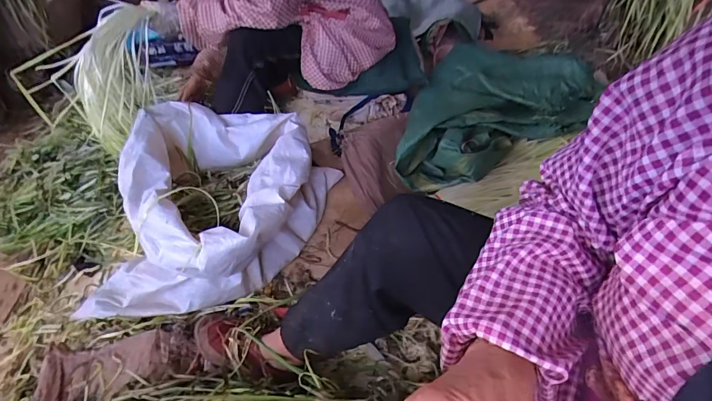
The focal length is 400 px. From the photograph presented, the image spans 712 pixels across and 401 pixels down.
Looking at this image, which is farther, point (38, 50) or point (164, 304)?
point (38, 50)

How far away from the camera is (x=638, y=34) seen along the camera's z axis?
110.9cm

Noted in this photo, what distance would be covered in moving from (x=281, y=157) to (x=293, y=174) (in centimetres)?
6.6

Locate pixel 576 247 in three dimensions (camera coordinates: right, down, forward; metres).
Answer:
(0.174, 0.037, 0.315)

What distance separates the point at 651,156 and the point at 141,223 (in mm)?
756

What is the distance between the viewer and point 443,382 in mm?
241

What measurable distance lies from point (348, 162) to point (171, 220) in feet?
1.539

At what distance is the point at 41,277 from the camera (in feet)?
3.222

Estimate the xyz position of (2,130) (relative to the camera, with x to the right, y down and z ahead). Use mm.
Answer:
(-1428, -283, 1611)

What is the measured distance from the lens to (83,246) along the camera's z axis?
99.3 cm

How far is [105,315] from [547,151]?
1053 millimetres

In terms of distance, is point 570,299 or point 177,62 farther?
point 177,62

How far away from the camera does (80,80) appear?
2.848ft

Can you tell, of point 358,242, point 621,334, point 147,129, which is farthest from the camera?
point 147,129

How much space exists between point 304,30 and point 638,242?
94.3cm

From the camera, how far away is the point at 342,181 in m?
1.015

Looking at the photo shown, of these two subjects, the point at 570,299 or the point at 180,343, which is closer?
the point at 570,299

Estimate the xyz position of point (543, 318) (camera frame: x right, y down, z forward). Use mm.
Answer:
(133, 83, 282)

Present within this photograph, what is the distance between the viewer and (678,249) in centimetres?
21.4

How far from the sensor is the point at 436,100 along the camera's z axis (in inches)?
42.47

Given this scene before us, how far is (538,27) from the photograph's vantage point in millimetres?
1683

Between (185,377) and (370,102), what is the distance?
2.646 feet

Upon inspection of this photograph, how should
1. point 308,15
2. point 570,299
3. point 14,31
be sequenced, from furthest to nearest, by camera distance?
point 14,31 → point 308,15 → point 570,299
